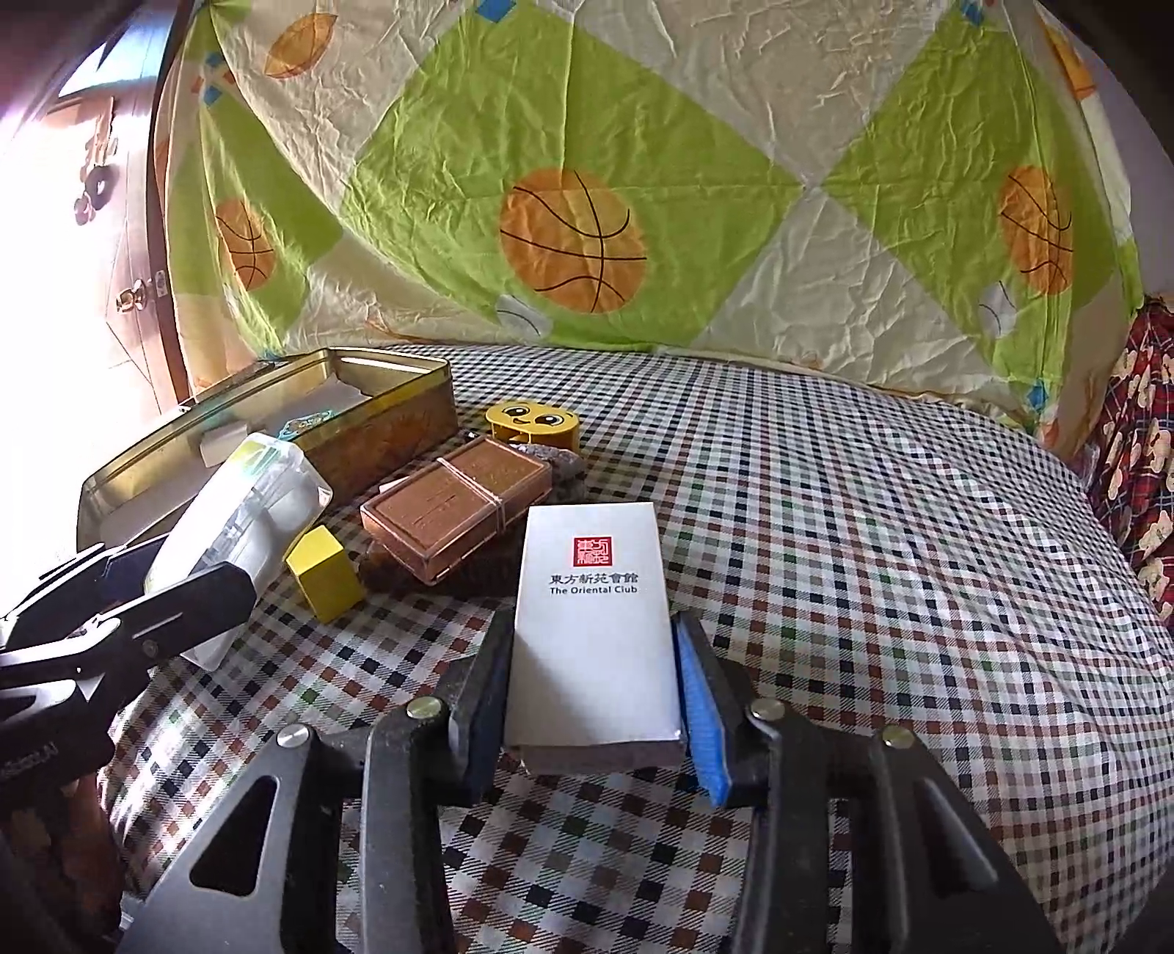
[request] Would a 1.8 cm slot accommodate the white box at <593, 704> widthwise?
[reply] No
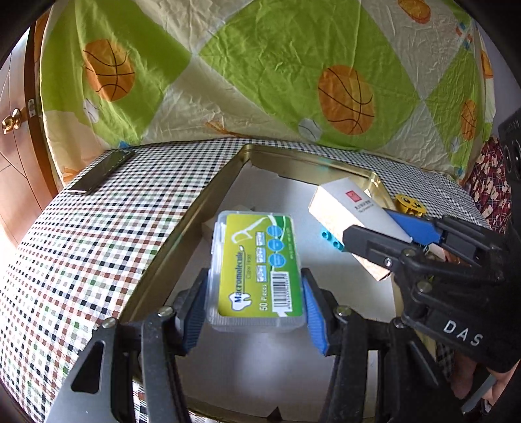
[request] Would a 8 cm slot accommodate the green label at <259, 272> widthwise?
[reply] Yes
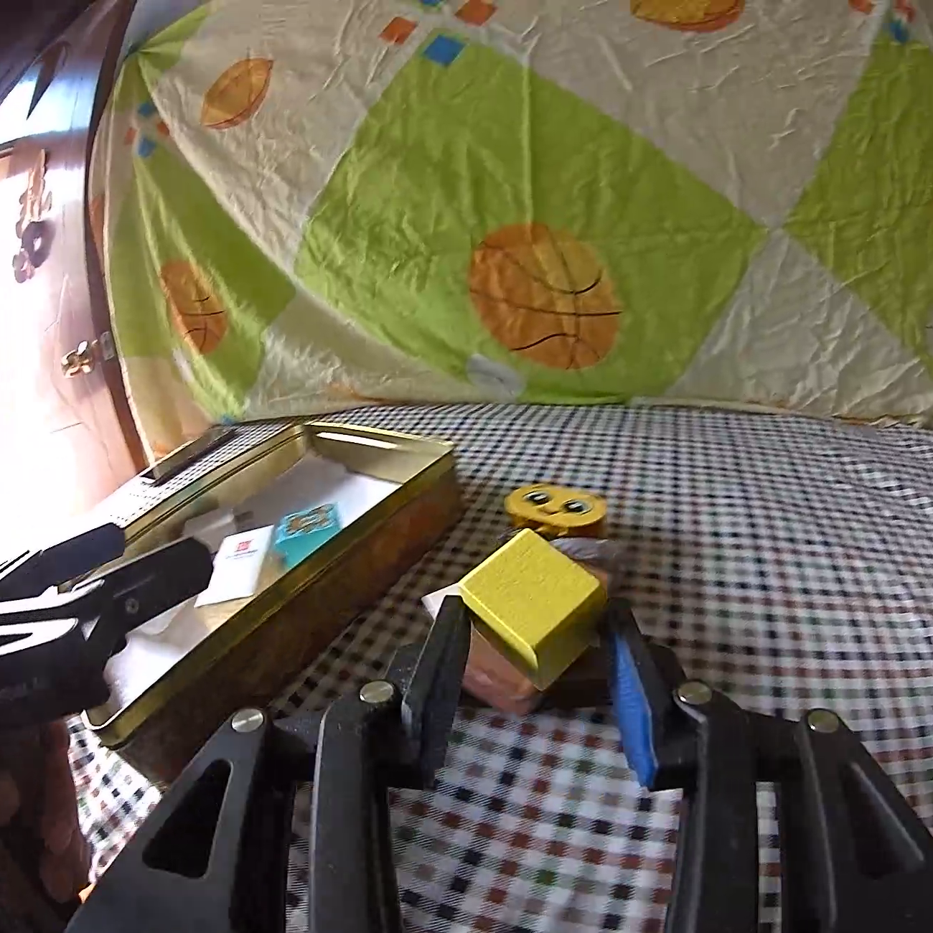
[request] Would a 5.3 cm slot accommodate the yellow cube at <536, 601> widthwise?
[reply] Yes
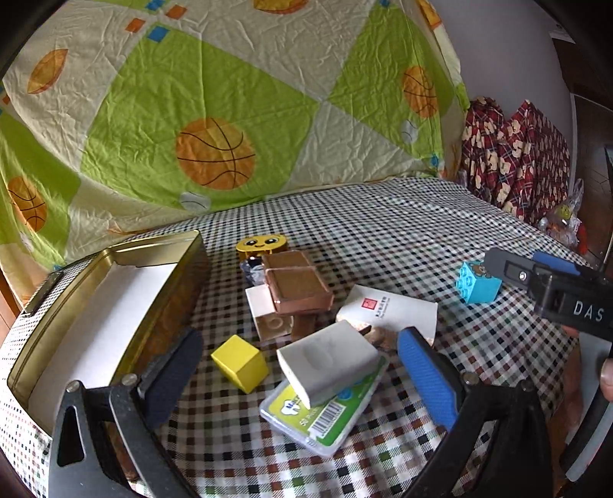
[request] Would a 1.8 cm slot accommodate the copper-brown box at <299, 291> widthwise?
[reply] No
